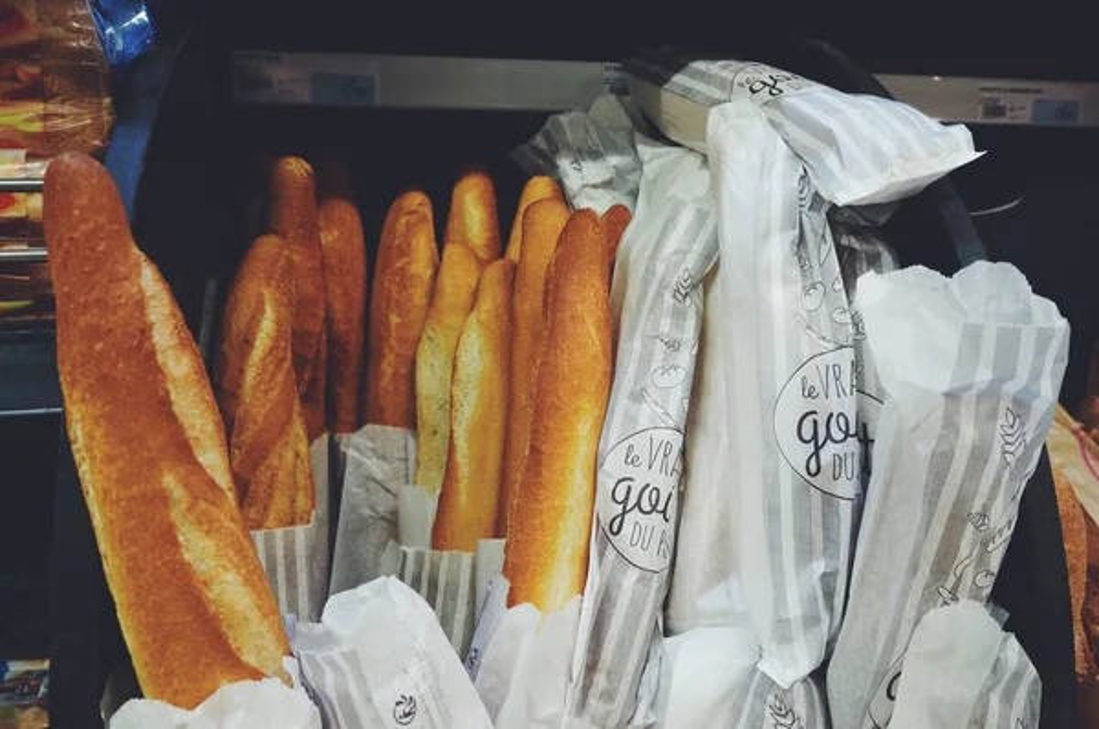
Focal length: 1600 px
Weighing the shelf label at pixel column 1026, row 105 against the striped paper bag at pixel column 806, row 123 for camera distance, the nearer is the striped paper bag.
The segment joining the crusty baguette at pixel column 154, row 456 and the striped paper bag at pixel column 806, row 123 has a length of 508 mm.
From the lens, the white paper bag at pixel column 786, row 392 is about 1107 mm away.
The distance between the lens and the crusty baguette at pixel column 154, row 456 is 1043 mm.
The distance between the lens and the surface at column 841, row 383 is 1117 mm.
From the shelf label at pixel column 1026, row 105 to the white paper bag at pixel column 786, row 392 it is 520 mm.
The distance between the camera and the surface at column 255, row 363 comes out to 1182 mm.
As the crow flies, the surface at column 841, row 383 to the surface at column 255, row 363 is 427 mm.
